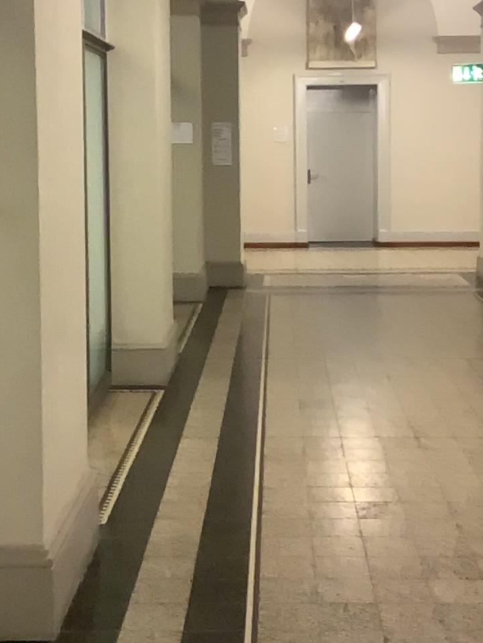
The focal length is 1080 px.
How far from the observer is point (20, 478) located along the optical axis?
11.7 ft

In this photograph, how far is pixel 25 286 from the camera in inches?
139

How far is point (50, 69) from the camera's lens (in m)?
3.54

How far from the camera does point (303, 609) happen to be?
3.70m

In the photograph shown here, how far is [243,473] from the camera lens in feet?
16.7

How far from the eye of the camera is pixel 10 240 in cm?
349

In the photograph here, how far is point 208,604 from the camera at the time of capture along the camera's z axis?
375 cm

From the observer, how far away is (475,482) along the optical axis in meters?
4.88

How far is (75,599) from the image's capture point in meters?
3.80
